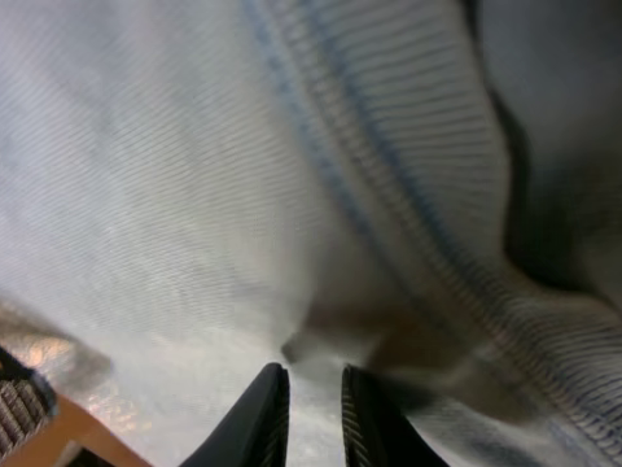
the surface at (487, 387) depth from viewpoint: 8.6 cm
the surface at (314, 221) z-depth: 8.5 cm
Euclidean the surface at (110, 104)–the surface at (314, 221): 5.3 cm
sensor-to-surface at (220, 151) distance: 8.8 cm
depth reading for the surface at (613, 293): 7.1 cm
camera-to-surface at (110, 104) distance: 9.4 cm
depth at the surface at (119, 284): 12.5 cm
distance camera to the surface at (528, 223): 7.0 cm
